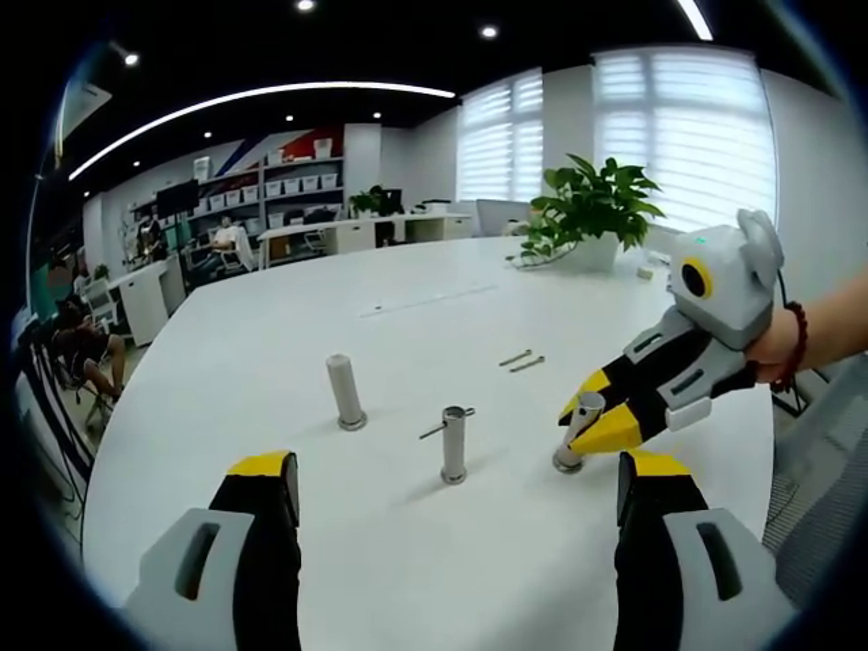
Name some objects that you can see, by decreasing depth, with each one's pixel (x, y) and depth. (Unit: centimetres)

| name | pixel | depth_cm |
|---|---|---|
| white storage box | [328, 181] | 426.5 |
| white storage box | [309, 183] | 410.6 |
| white storage box | [323, 148] | 401.8 |
| green potted plant | [362, 204] | 310.6 |
| white desk | [341, 236] | 263.4 |
| green potted plant | [590, 210] | 68.4 |

